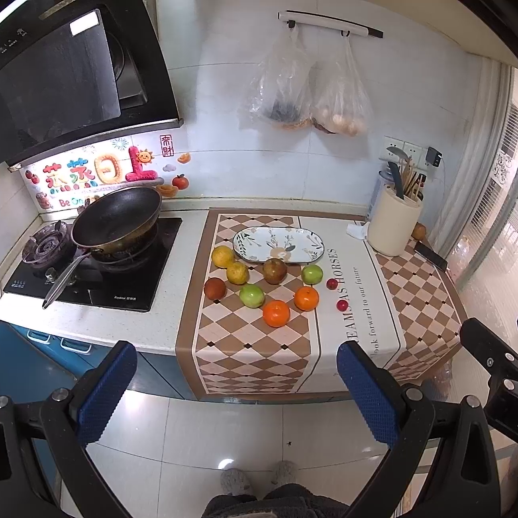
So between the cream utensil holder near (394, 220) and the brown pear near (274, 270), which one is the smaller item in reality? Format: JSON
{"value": "brown pear"}
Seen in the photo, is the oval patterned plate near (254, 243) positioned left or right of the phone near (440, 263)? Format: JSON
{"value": "left"}
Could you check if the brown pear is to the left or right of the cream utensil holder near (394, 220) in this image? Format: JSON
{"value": "left"}
